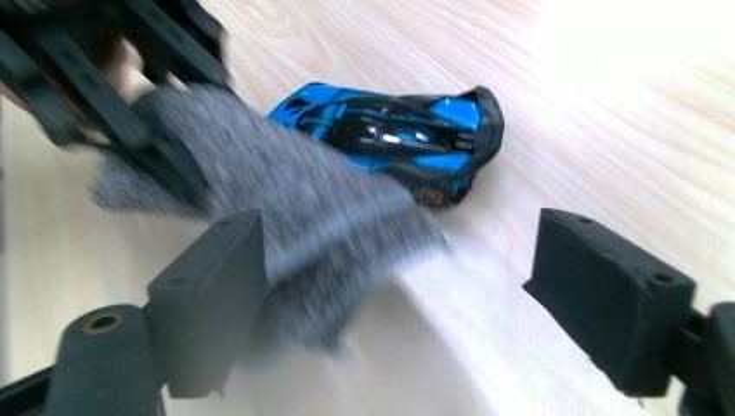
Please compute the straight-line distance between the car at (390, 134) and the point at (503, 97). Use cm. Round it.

10

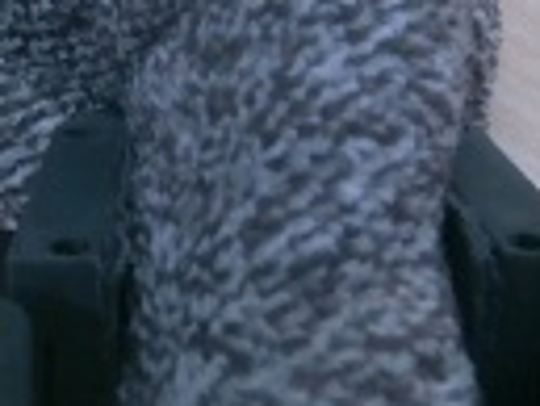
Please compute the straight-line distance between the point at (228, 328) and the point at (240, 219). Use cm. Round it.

1

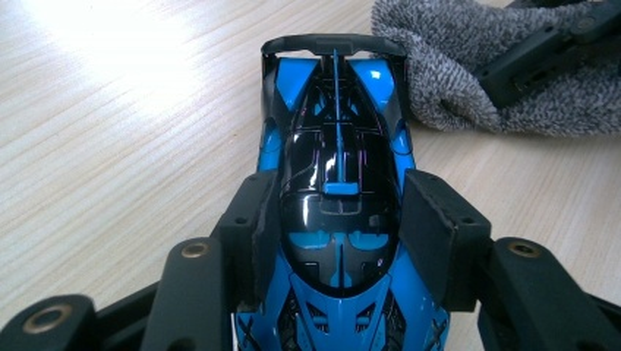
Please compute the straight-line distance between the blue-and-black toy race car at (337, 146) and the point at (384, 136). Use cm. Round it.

2

